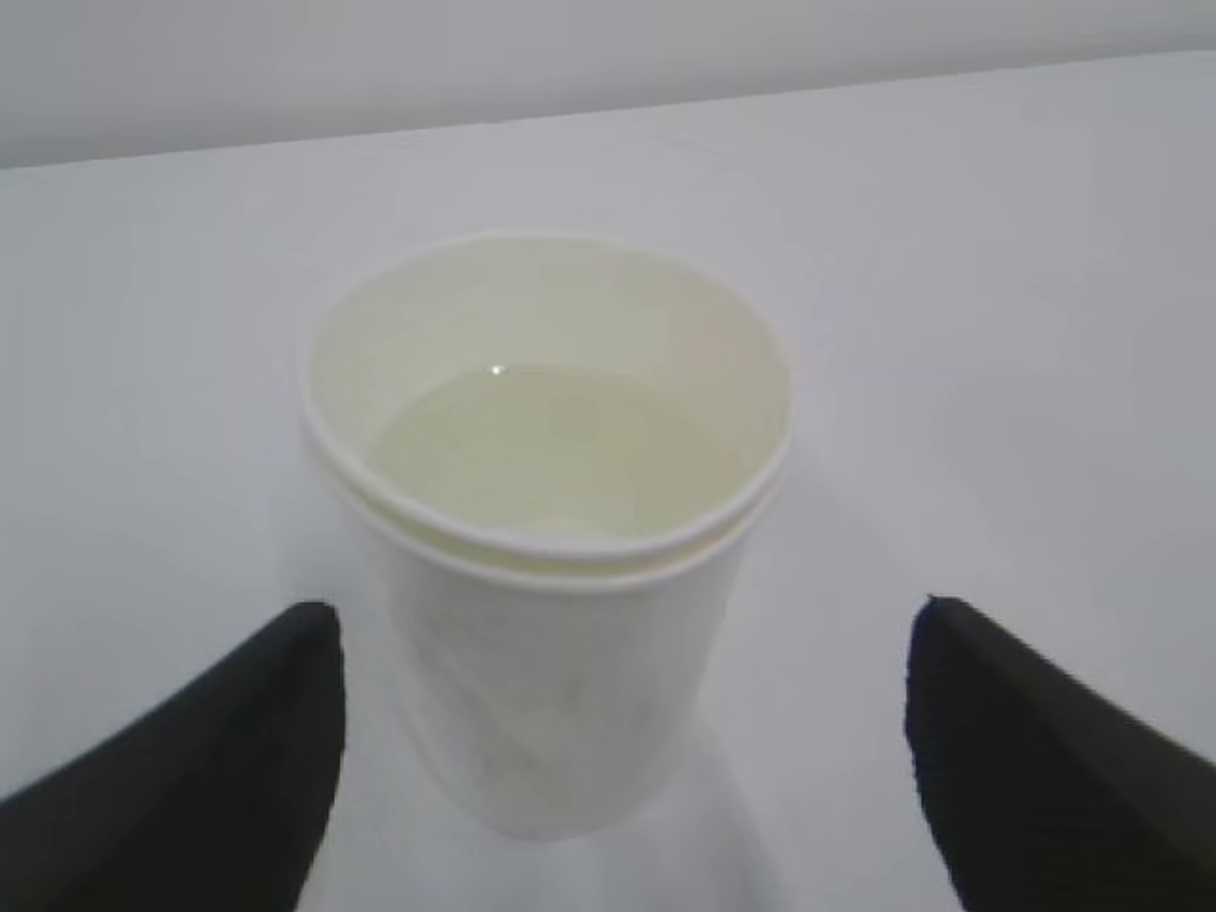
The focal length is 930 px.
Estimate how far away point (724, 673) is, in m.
0.18
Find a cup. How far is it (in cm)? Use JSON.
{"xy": [555, 635], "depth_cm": 19.0}
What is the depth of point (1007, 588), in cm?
20.3
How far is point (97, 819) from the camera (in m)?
0.07
